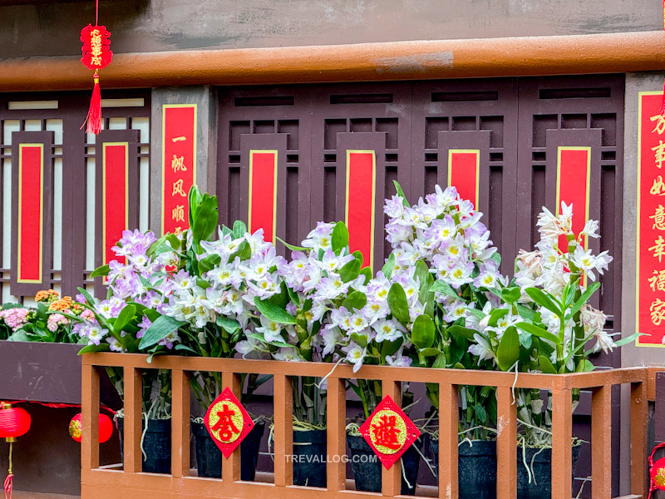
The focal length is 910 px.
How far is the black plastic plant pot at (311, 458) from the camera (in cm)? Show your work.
Endpoints: (309, 430), (309, 486)
Physical size ≈ 18.2 cm
Apparent size = 486 - 430 = 56 px
Distance from the camera = focal length * physical size / apparent size = 910 * 18.2 / 56 = 295.8 cm
